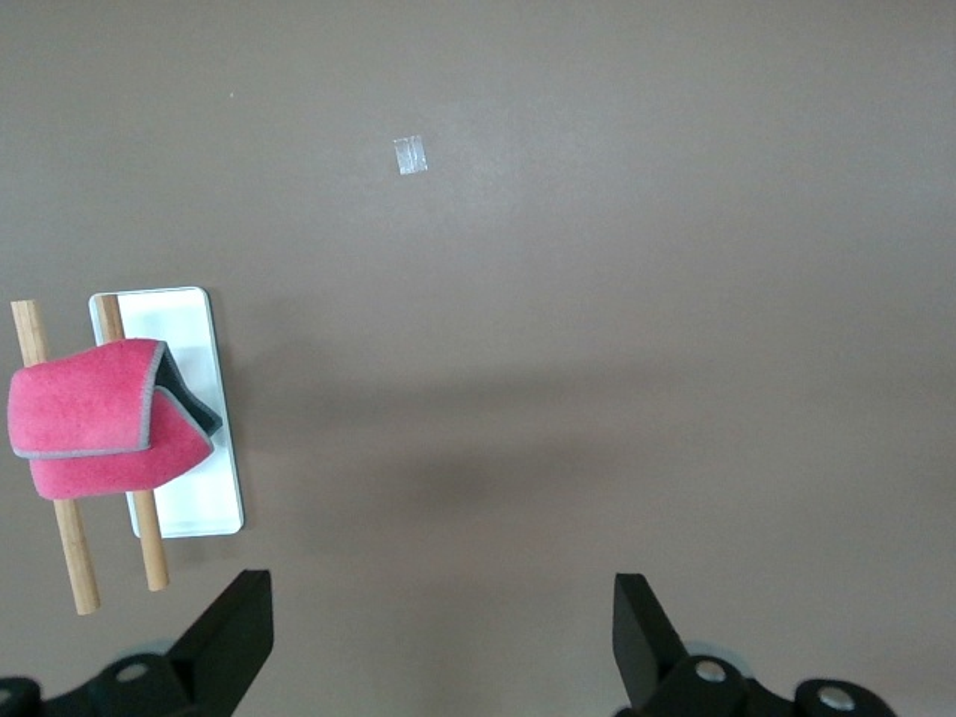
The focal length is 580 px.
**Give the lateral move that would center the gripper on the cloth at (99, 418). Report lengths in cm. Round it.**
left 27 cm

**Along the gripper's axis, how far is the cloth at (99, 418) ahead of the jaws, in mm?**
249 mm

